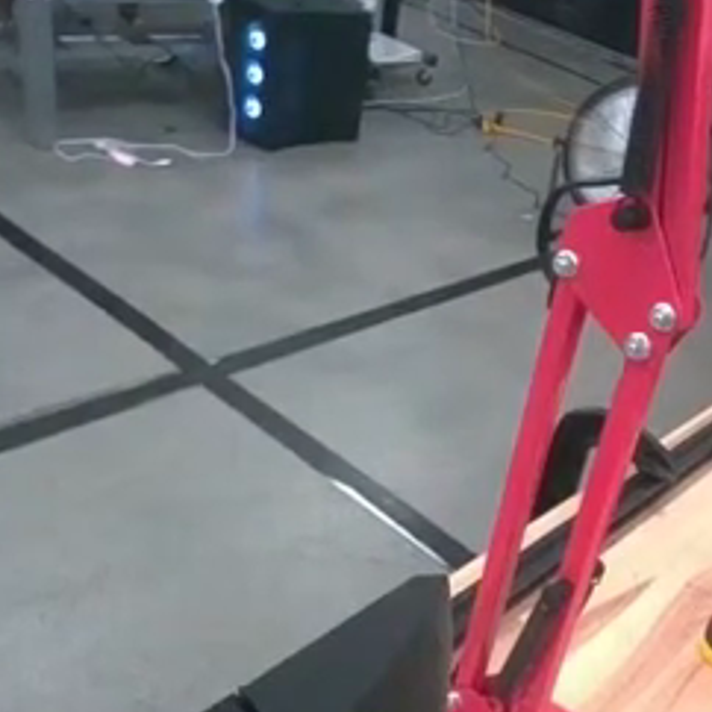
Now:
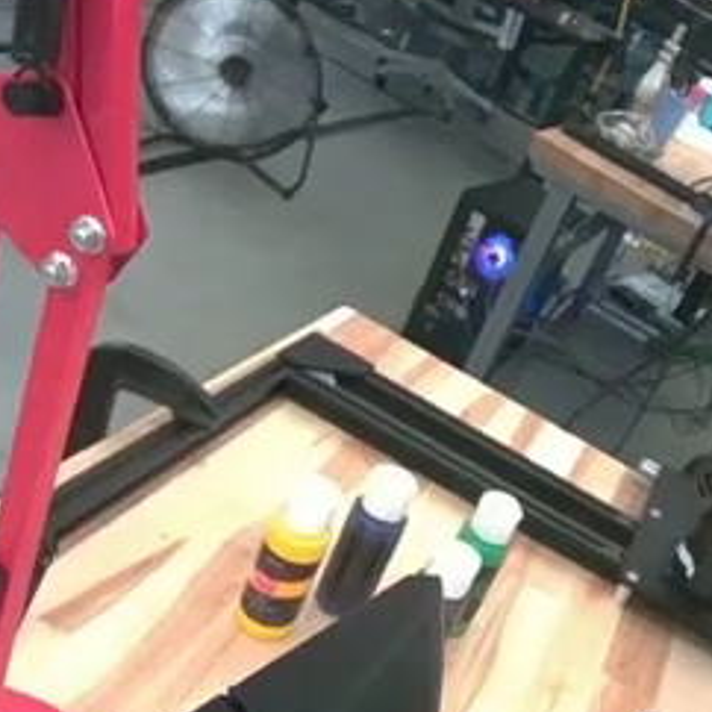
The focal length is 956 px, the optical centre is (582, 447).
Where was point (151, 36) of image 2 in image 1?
[571, 138]
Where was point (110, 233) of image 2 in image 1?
[678, 314]
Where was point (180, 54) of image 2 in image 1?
[595, 150]
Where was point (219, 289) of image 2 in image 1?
hidden
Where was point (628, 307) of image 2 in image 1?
out of view
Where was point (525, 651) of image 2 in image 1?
out of view
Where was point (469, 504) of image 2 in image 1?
out of view
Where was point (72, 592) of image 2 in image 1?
hidden
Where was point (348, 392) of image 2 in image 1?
out of view
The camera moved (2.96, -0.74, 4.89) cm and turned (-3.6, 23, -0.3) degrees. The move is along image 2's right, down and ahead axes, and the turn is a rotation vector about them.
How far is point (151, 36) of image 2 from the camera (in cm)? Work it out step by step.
In image 1: (571, 138)
Lens distortion: small
With the camera's turn undone = (571, 138) rotated by (3.6, -23, 0.3) degrees = (160, 36)
Shift in x = 160 - 151 = 9 px, too small to triangulate
Depth by eye ≈ 297.0 cm
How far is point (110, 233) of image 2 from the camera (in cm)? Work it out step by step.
In image 1: (678, 314)
Lens distortion: small
With the camera's turn undone = (678, 314) rotated by (3.6, -23, 0.3) degrees = (285, 244)
Shift in x = 285 - 110 = 175 px
Pixels from centre = 285 - 582 = -297 px
Depth = (focal length × move right - pixels from centre × move ahead) / shift = (956 × 2.96 - (-297) × 4.89) / 175 = (2829.76 - (-1452.33)) / 175 = 4282.09 / 175 = 24.5 cm
